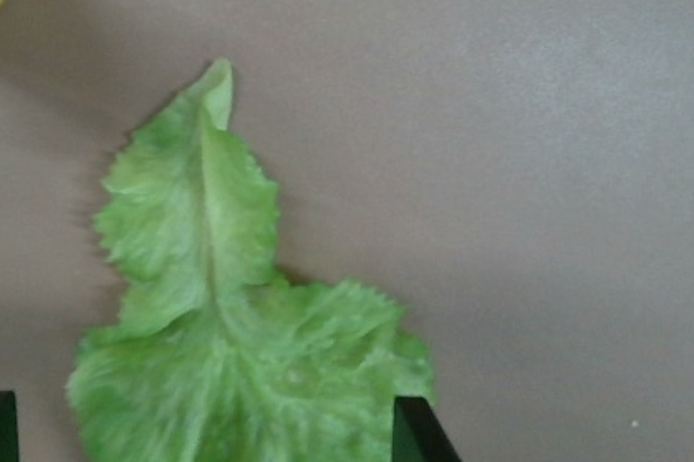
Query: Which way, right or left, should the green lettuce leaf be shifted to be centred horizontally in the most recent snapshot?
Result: right
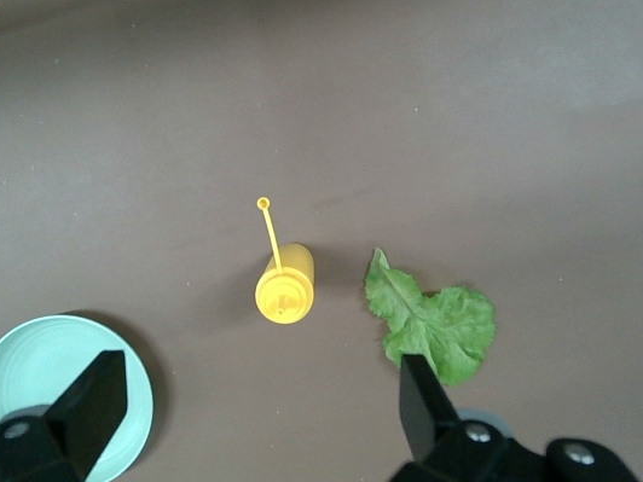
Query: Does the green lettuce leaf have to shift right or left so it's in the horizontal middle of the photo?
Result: left
